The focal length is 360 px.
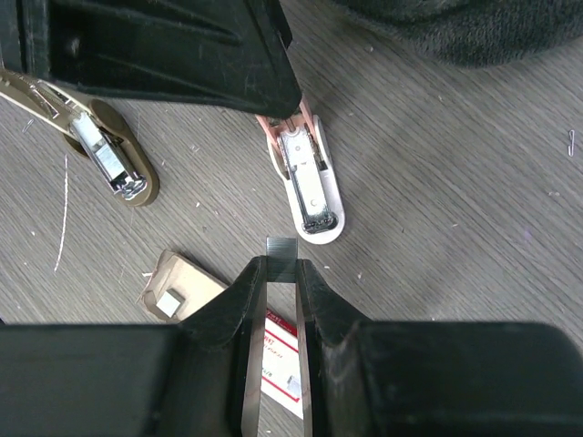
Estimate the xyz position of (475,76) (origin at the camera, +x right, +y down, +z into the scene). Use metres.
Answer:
(0.095, -0.074, 0.178)

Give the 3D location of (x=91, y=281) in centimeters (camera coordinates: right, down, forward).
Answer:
(-13.1, 4.0, 23.9)

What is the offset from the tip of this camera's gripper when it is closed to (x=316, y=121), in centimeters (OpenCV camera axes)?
(1.7, -6.8, 2.8)

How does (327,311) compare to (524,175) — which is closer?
(327,311)

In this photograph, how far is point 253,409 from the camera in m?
0.084

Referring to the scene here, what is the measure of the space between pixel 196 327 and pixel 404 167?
14.8 centimetres

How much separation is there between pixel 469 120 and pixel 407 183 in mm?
43

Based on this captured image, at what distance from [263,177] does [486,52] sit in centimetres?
12.1

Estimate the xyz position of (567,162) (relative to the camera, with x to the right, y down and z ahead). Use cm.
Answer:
(13.6, -2.9, 17.1)

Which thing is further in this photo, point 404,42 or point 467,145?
point 467,145

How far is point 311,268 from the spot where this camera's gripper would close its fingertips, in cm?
2.3

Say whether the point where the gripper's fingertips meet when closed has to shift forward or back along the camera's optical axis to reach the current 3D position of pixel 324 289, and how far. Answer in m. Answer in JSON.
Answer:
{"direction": "back", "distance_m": 0.044}

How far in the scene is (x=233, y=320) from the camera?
0.268 ft

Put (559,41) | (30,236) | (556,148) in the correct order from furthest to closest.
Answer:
(30,236) > (556,148) > (559,41)

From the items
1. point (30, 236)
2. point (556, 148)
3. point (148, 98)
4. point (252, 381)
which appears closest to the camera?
point (252, 381)

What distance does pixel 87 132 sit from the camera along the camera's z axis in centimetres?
20.8

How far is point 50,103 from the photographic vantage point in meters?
0.200

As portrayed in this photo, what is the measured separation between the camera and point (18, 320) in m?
0.255

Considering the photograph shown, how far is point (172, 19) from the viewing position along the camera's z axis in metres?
0.100

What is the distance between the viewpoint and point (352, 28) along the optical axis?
0.190 meters

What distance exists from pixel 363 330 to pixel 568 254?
18.9 cm

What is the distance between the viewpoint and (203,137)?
21.4 cm

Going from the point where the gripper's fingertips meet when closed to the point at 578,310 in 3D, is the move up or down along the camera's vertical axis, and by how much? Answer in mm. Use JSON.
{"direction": "down", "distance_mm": 26}

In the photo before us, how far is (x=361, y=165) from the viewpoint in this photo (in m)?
0.194

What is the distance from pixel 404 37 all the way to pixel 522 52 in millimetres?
44

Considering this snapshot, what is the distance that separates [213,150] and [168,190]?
0.127 feet
